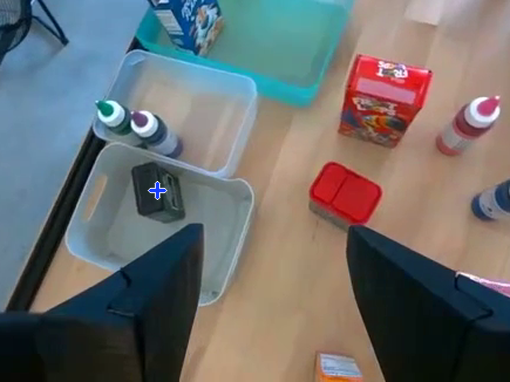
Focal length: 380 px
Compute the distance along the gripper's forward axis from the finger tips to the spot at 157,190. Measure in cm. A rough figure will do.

29

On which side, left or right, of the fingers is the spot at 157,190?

left

